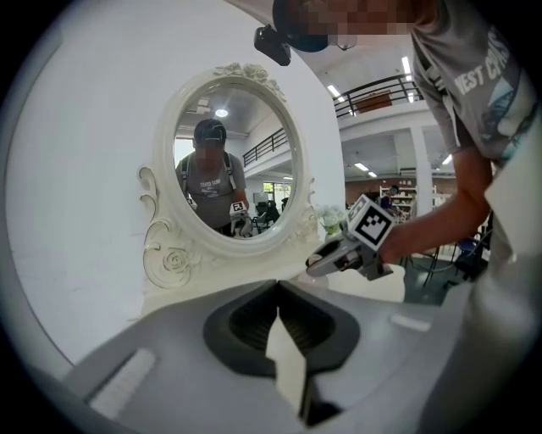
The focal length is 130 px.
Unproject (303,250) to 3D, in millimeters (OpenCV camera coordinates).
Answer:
(139, 150, 563)

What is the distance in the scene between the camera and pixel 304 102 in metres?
0.54

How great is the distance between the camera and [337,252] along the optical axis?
23.5 cm

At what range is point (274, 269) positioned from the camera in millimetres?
458

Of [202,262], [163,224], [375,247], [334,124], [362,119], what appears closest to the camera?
[375,247]

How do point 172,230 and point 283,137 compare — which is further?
point 283,137

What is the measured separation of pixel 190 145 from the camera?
0.27 m

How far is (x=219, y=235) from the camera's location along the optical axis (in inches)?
13.40

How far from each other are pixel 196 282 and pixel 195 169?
297 mm

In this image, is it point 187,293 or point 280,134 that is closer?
point 187,293

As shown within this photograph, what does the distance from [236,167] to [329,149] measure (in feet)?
2.20

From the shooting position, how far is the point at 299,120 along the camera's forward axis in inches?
19.60

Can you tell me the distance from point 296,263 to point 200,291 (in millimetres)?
383

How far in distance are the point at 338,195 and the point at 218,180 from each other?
2.618 feet

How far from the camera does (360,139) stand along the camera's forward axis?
2.38 m

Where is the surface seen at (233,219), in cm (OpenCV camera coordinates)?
(-11.9, 0.7, 37.4)

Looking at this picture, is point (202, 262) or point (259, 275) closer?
point (202, 262)

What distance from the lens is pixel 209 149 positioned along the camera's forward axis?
0.30m

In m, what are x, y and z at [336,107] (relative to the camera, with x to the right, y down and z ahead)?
(1.572, -2.735, 2.377)

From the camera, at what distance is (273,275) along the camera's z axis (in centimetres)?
43.8

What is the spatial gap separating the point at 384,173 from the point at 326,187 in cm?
560.5

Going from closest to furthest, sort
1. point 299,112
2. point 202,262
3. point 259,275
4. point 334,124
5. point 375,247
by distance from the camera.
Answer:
1. point 375,247
2. point 202,262
3. point 259,275
4. point 299,112
5. point 334,124

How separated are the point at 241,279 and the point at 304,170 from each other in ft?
1.58
